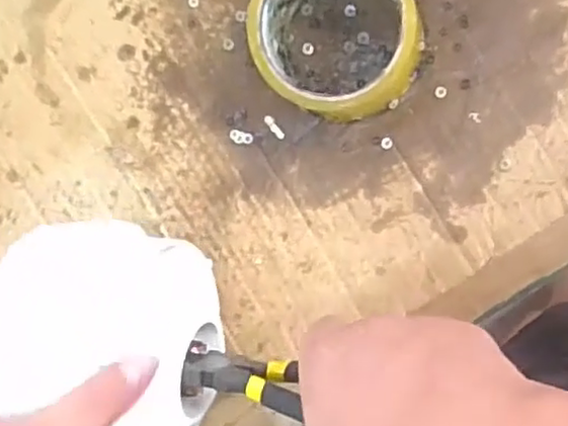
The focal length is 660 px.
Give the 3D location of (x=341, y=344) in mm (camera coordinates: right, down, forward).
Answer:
(24, 54, 267)

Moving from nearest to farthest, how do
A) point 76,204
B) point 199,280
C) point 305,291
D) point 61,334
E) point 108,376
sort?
point 108,376 < point 61,334 < point 199,280 < point 305,291 < point 76,204

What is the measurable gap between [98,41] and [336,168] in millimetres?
165

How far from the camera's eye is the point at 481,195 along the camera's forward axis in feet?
1.232

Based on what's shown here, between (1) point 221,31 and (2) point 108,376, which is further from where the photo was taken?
(1) point 221,31

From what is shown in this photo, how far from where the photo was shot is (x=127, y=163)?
0.435m

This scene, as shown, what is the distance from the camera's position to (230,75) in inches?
16.47

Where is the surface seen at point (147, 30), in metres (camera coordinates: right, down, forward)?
(-0.080, -0.110, 0.429)

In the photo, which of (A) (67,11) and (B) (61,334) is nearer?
(B) (61,334)

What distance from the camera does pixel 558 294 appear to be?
940 mm

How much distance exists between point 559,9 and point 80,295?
294 mm

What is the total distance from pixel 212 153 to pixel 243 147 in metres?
0.020

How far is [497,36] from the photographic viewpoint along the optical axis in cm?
37.3

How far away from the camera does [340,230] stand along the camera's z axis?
40.0cm

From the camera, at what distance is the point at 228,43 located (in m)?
0.418

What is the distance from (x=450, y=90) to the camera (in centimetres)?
38.0

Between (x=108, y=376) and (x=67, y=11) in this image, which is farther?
(x=67, y=11)

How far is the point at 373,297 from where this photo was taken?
15.27 inches

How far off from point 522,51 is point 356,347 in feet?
0.699

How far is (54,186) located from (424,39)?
24.7 cm

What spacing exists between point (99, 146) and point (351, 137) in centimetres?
15.8

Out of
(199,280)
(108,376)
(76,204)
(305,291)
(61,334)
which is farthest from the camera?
(76,204)

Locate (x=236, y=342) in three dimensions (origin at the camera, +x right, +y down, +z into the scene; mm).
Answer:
(-28, 81, 420)
